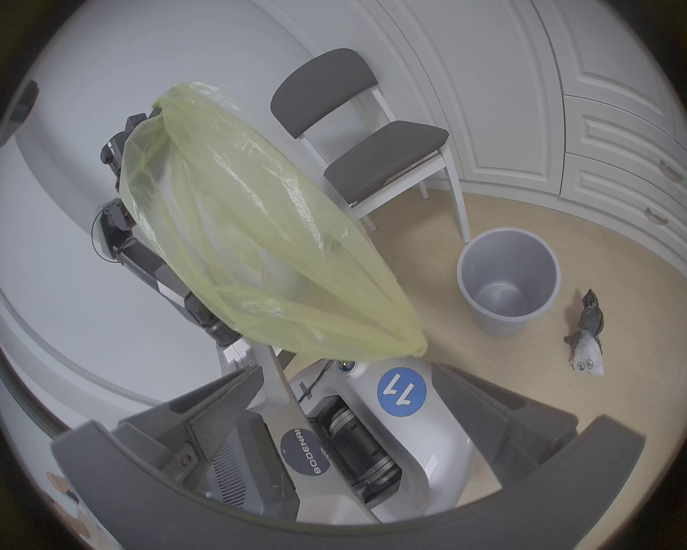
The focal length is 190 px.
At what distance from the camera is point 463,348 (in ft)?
1.585

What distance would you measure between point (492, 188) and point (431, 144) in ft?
1.629

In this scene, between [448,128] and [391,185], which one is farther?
[448,128]

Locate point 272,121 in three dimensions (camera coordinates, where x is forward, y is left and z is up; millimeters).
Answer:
(708, 345, 745)

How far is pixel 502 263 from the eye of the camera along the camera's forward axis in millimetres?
425

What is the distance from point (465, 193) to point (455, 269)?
432 millimetres

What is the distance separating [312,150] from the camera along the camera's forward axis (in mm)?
663

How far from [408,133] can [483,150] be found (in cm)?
33.7

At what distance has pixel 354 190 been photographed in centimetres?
44.0

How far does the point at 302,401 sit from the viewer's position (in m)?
0.440

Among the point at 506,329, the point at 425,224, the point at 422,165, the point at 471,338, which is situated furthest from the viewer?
the point at 425,224

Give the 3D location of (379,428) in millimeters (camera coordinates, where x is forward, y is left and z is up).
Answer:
(298, -70, -300)

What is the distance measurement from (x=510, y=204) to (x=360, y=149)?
2.144 ft

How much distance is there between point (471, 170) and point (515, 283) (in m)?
0.492

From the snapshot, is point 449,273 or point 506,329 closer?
point 506,329

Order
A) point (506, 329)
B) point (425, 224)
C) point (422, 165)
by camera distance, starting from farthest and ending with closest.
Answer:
point (425, 224) > point (422, 165) > point (506, 329)

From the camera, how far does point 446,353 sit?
50.9 centimetres

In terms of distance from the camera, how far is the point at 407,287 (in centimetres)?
71.6

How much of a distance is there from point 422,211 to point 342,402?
0.882 meters

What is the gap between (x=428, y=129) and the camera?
38.9 centimetres

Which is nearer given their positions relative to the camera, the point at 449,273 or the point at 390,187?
the point at 390,187

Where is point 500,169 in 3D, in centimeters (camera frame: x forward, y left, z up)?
(51.1, -59.4, 40.0)

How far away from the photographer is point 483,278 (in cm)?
48.5
